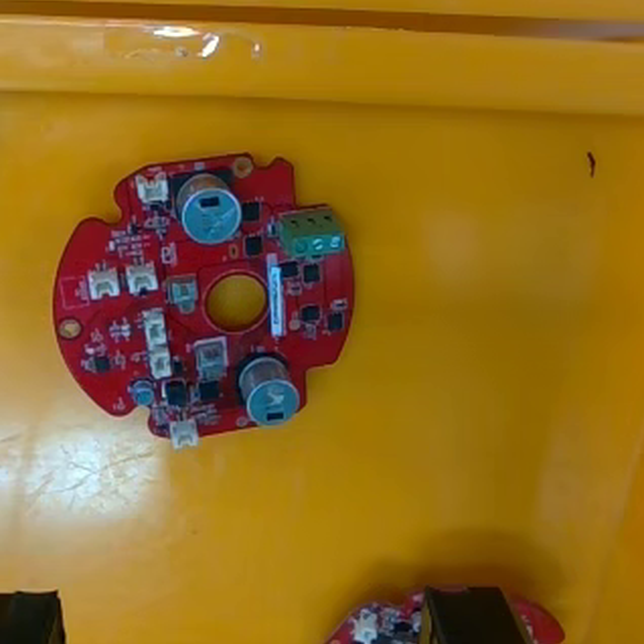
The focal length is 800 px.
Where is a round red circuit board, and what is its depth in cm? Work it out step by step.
Pixel: (134, 310)
Opposite edges: (56, 335), (348, 259)
Size in the image = sqrt((348 - 56)^2 + (335 - 259)^2) = 302 px
Real size ≈ 9.1 cm
Distance from the camera = focal length * real size / size in the image = 800 * 9.1 / 302 = 24.1 cm
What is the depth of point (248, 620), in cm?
30.2
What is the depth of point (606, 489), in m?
0.285
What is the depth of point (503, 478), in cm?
28.2
